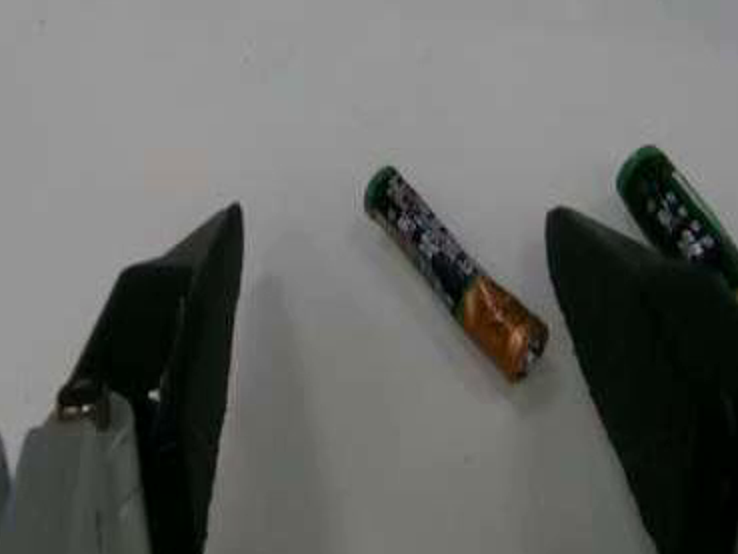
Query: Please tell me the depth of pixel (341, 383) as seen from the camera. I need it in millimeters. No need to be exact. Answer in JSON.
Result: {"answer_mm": 121}
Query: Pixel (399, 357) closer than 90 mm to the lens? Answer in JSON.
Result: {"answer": false}
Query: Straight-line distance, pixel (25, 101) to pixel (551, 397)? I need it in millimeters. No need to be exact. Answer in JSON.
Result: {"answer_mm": 148}
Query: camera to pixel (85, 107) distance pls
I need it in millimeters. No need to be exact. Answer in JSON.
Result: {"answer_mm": 167}
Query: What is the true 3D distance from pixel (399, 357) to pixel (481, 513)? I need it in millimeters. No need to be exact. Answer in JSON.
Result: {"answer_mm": 26}
